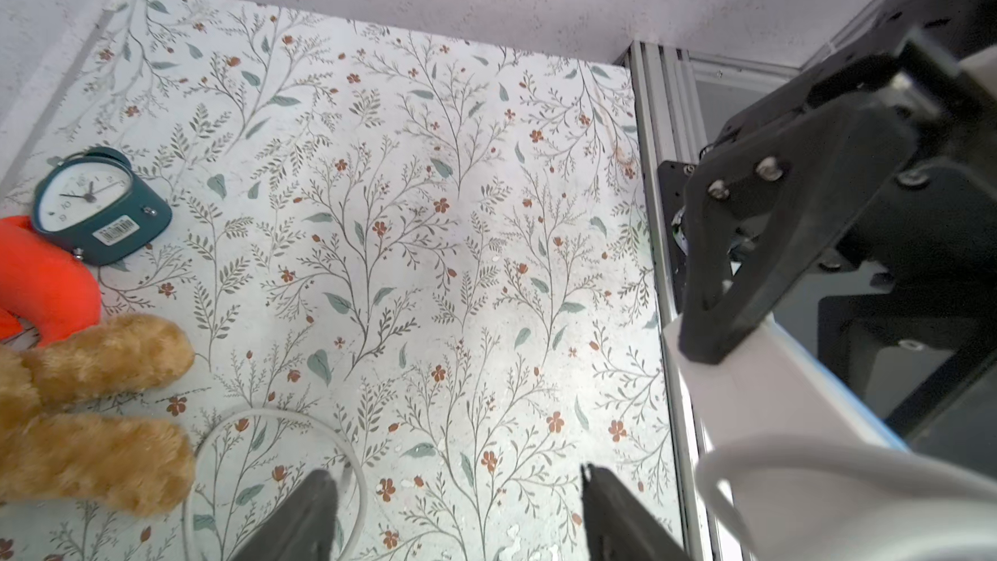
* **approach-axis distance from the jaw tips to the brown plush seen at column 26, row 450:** 0.112 metres.
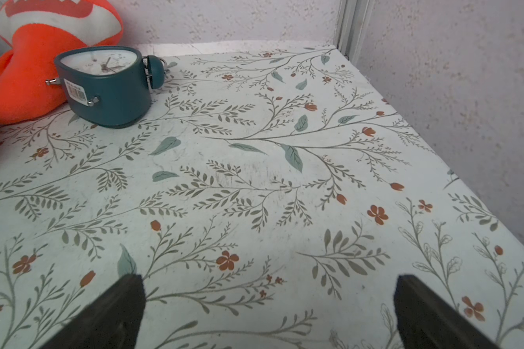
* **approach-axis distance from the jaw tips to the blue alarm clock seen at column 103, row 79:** 0.196 metres.
